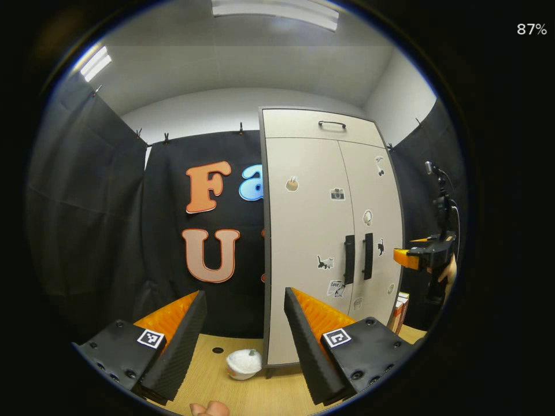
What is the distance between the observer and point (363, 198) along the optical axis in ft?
1.85

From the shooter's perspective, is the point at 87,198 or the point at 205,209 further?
the point at 205,209

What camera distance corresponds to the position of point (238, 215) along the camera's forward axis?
1.07 metres

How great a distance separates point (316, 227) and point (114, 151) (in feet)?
4.02

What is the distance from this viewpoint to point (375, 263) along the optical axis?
21.00 inches

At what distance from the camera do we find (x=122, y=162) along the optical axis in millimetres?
881

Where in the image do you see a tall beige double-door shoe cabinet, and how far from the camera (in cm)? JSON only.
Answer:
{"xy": [313, 219], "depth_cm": 52.4}

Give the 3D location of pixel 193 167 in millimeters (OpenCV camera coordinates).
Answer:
(-557, -319, 1122)

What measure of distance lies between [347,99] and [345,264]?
281.0 centimetres

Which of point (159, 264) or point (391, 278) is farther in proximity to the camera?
point (159, 264)

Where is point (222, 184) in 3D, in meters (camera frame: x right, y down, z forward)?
(-0.344, -0.169, 1.114)

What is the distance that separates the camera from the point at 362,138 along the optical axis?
612 mm

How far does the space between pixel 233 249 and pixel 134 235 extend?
691mm

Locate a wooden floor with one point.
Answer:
[214,372]

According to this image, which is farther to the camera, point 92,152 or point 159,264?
point 159,264

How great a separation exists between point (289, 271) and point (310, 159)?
0.39 m

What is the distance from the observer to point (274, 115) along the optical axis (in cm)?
60.2

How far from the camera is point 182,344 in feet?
0.22

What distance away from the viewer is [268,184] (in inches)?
21.01
